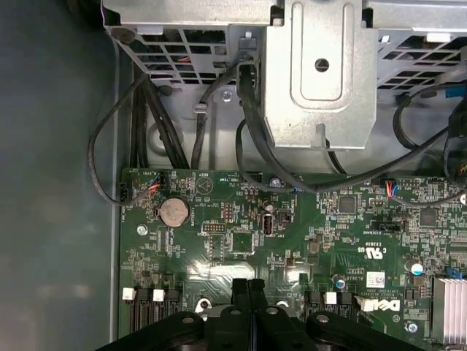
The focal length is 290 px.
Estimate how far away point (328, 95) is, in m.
0.124
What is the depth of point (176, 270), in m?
0.208
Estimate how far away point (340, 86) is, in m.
0.124
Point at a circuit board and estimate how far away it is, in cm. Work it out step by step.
Position in the image: (347, 240)
Opposite edges: (121, 222), (445, 270)
Size in the image = sqrt((445 - 121)**2 + (270 - 222)**2) = 328 px
Real size ~ 23.5 cm
Depth = focal length * real size / size in the image = 290 * 23.5 / 328 = 20.8 cm
